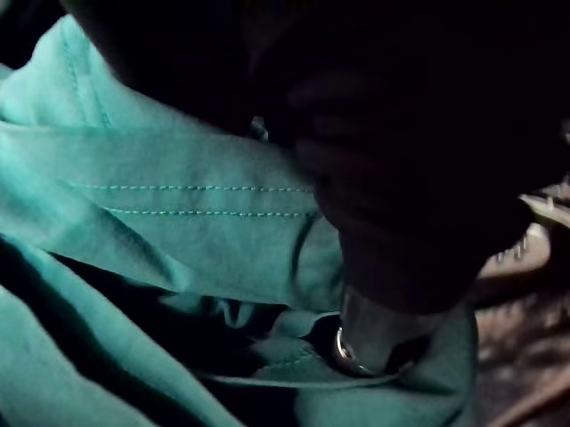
**Tell me how far into the scene the spot at pixel (78, 412) sits, measured from the camera. Tell me briefly.**
I'd estimate 6.7 centimetres.

**how far away is the spot at pixel (122, 101) from the camera in this shot
Tell me briefly.**
6.4 centimetres from the camera.

**For the log: distance between the spot at pixel (102, 334) and the spot at pixel (98, 392)? Tell me briefly.**
It's about 1.6 centimetres.

**What's the straight distance from the spot at pixel (460, 312) over to the spot at pixel (78, 412)? Tell me briefly.**
Around 10.9 centimetres.

**Would you say the spot at pixel (102, 334) lies more than 5 centimetres from where the camera is? Answer yes or no.**
yes

**Q: distance between the spot at pixel (219, 225) and the spot at pixel (122, 101)? Tell me briefly.**
I get 3.7 centimetres.

